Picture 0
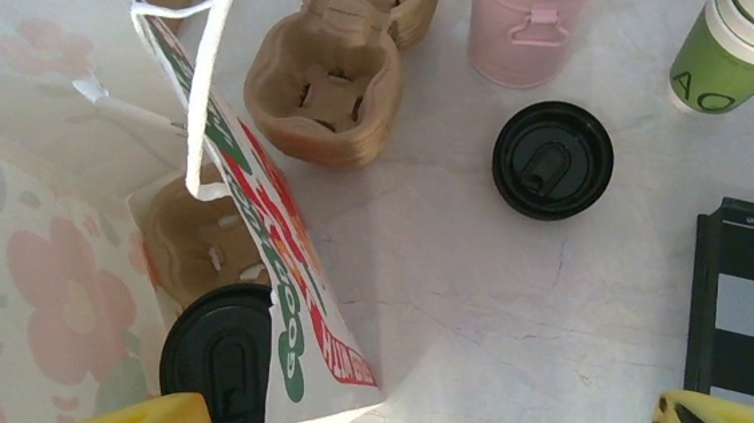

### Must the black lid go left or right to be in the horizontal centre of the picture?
left

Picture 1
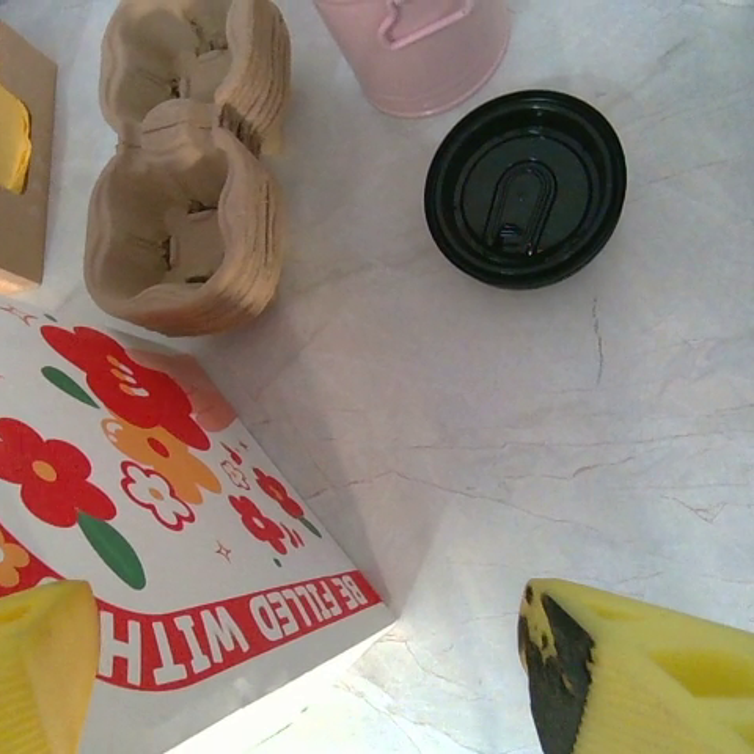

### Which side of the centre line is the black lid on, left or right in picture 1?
right

